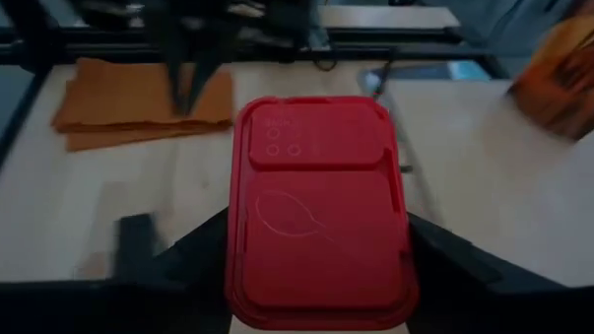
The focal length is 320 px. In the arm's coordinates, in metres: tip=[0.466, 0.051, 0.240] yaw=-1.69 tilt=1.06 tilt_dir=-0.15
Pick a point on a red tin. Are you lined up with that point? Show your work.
Red tin: at (318, 209)
Spot straight below the gripper: (312, 218)
Gap right in the image ≈ -0.003 m
Gap up in the image ≈ -0.012 m (measured parallel to the ground, though from here the point appears above the landing spot)
Image right, in the arm's axes = (cos(yaw), sin(yaw)) = (cos(-1.69), sin(-1.69)) = (-0.119, -0.993)
Image up, in the arm's axes = (-sin(yaw), cos(yaw)) = (0.993, -0.119)
Move = gap right × image right + gap up × image up = -0.003 × (-0.119, -0.993) + (-0.012) × (0.993, -0.119) = (-0.012, 0.004) m
Target = tip + move = (0.466, 0.051) + (-0.012, 0.004) = (0.454, 0.055) m
Distance to move = √((-0.012)² + 0.004²) = 0.013 m
Lined up (within 0.02 m)? 0.013 < 0.02, so yes
